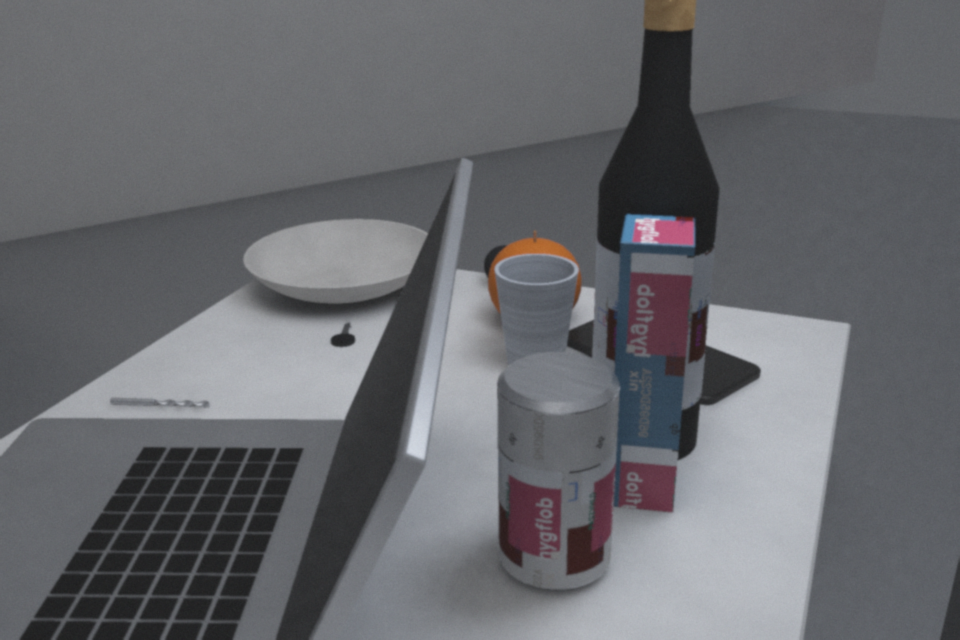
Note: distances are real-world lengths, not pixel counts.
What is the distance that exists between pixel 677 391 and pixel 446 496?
0.167 metres

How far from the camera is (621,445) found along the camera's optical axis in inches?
23.77

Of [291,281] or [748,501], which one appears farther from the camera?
[291,281]

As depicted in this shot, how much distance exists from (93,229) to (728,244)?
2159 millimetres

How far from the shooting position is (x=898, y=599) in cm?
163.1

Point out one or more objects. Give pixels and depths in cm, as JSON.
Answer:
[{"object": "box", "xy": [651, 357], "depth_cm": 57.5}]

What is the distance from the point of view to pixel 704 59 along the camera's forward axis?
15.466 feet

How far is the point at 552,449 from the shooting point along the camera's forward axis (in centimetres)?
51.0

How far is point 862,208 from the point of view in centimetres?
346.6

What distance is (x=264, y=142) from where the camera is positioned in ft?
12.035

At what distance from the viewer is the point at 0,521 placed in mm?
601

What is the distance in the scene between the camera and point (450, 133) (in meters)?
4.092

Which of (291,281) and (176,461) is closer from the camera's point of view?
(176,461)

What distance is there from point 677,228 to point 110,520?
385mm

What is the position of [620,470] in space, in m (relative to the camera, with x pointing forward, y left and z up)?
(0.612, -0.088, -0.094)

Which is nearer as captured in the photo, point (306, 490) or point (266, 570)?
point (266, 570)

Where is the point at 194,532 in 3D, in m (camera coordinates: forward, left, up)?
(0.588, 0.172, -0.128)

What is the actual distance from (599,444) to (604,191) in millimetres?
176
